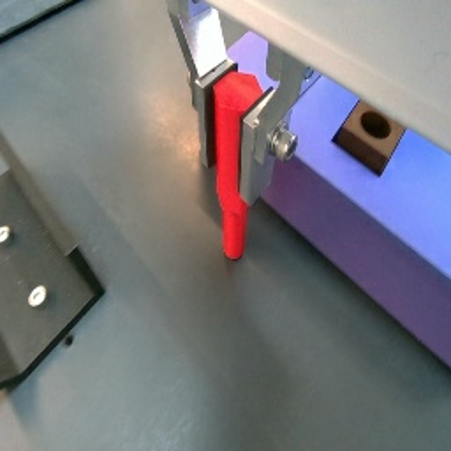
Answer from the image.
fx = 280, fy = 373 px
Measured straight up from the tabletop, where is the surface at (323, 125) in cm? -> 5.3 cm
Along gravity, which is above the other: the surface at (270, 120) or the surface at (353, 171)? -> The surface at (270, 120)
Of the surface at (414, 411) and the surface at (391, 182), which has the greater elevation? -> The surface at (391, 182)
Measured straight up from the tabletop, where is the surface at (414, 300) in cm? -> 2.7 cm
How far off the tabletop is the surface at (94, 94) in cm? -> 0.0 cm
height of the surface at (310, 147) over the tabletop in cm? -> 5.3 cm
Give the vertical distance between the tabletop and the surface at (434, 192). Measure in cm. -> 5.3 cm
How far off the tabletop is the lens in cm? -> 17.8 cm
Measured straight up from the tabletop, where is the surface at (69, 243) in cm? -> 4.8 cm
